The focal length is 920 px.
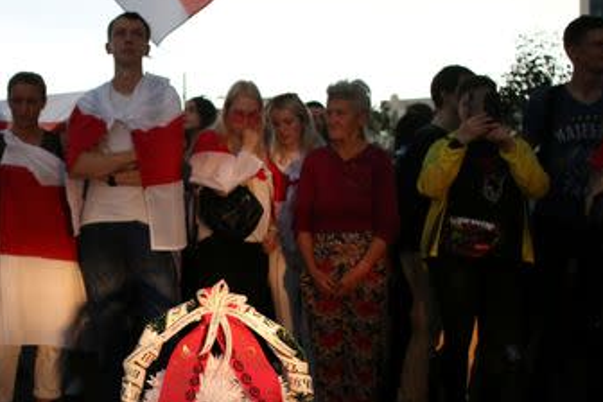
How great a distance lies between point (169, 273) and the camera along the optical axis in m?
5.17

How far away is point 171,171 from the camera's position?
511cm

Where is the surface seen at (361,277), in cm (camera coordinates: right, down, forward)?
(33, 43, 528)

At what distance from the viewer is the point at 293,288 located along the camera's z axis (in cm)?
600

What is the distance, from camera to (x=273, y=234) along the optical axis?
5.73 meters

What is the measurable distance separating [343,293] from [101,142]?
5.27ft

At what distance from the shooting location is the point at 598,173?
5.10 metres

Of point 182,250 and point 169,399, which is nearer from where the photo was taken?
point 169,399

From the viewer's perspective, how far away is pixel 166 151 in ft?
16.7

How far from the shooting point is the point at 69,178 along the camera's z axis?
17.0ft

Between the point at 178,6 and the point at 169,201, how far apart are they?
1341 mm

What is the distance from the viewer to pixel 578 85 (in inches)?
227

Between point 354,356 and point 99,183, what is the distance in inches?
68.6

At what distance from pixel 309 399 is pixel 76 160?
2.36 meters

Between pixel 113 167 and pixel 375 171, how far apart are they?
4.94 ft

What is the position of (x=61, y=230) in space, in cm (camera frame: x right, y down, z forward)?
(-140, 16, 528)

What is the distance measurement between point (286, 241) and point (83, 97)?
1.63 meters

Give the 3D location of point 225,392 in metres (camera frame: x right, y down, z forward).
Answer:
(-0.25, 0.64, 3.06)

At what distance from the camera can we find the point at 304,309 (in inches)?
218
